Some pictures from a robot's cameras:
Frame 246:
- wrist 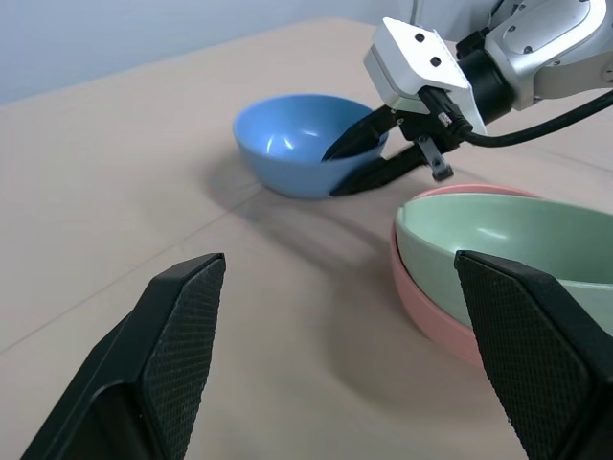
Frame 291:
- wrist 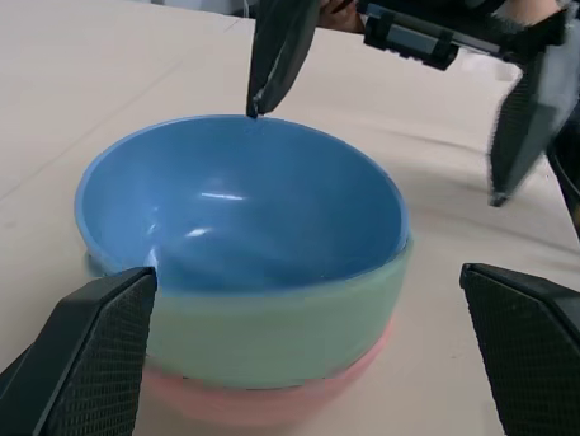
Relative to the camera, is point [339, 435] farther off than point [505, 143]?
yes
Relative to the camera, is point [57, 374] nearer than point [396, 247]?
yes
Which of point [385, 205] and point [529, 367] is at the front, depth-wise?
point [529, 367]
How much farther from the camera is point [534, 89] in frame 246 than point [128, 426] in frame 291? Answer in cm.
16.8
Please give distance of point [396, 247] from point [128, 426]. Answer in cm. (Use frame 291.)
15.4
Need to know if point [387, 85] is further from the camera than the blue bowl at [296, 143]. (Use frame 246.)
no
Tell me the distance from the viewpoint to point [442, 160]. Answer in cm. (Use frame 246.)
25.7
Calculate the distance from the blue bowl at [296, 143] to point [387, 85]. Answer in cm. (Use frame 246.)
18.6
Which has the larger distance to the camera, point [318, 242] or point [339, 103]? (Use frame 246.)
point [339, 103]
